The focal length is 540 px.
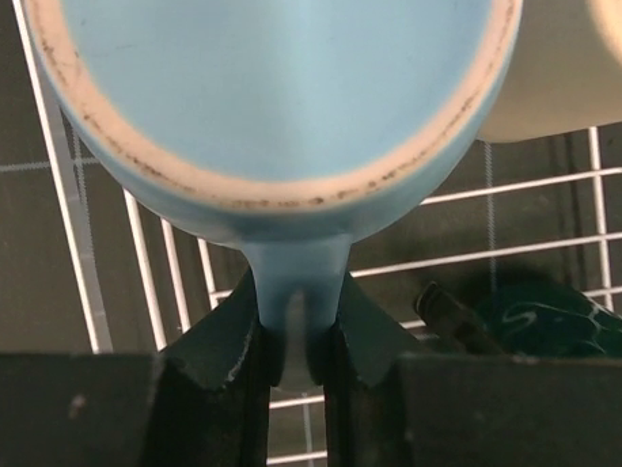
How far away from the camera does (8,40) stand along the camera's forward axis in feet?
0.841

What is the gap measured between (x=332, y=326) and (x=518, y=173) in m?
0.206

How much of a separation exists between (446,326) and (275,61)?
0.170 m

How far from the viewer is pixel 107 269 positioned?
276mm

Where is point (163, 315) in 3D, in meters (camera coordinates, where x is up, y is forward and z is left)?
(-0.043, 0.281, 0.077)

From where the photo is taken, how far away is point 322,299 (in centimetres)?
8.9

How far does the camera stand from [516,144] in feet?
0.882

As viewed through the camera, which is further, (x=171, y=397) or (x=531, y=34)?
(x=531, y=34)

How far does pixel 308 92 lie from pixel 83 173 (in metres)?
0.242

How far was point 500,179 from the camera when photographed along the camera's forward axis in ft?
0.892

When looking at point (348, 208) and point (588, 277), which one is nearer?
point (348, 208)

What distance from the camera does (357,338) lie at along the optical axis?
91mm

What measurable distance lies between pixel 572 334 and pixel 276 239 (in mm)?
172

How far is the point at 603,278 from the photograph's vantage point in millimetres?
281

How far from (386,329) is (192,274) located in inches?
7.74

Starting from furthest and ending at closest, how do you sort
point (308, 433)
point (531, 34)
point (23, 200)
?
1. point (308, 433)
2. point (23, 200)
3. point (531, 34)

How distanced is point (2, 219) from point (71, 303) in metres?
0.056

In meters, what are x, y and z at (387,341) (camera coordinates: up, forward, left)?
(-0.018, 0.090, -0.013)

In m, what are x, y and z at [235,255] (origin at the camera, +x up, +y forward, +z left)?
(-0.011, 0.276, 0.039)

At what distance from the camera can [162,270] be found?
0.277 meters

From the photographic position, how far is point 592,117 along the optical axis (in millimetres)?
157

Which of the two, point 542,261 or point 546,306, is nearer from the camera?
point 546,306

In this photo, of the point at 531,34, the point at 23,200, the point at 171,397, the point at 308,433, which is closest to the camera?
the point at 171,397
